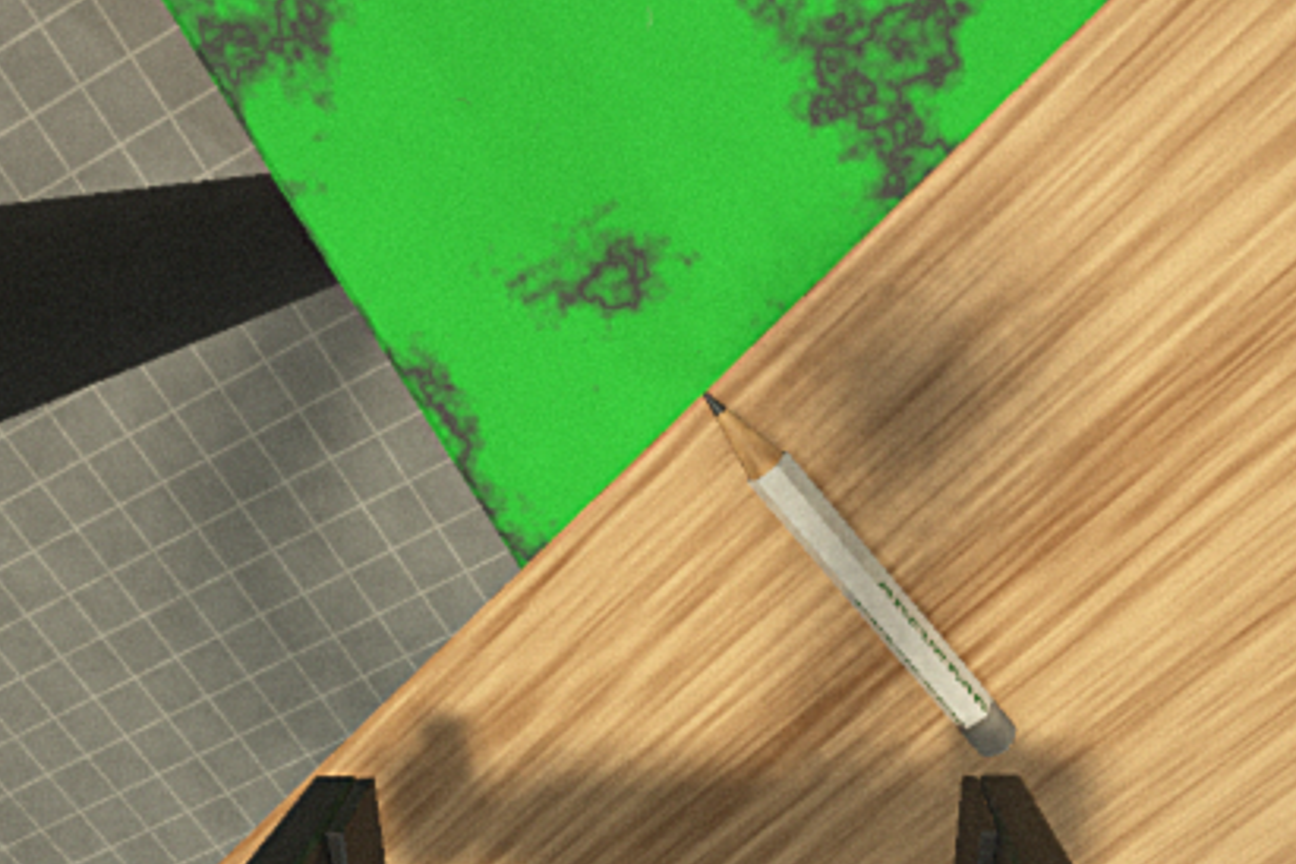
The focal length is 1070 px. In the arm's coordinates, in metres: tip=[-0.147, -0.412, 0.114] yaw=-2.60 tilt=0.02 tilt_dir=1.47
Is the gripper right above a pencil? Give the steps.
Pencil: pixel (865, 584)
Where the gripper would land: (684, 704)
Offset right in the picture ≈ 0.032 m
Offset up in the picture ≈ 0.028 m
Picture right, in the arm's axes = (cos(yaw), sin(yaw)) = (cos(-2.60), sin(-2.60)) = (-0.857, -0.516)
Picture up, in the arm's axes = (-sin(yaw), cos(yaw)) = (0.516, -0.857)
Move = offset right · picture right + offset up · picture up = 0.032 · (-0.857, -0.516) + 0.028 · (0.516, -0.857) = (-0.013, -0.041) m
Goal = tip + move = (-0.147, -0.412) + (-0.013, -0.041) = (-0.160, -0.453) m
Distance to move = √((-0.013)² + (-0.041)²) = 0.043 m
Lined up (within 0.02 m)? 0.043 ≥ 0.02, so no
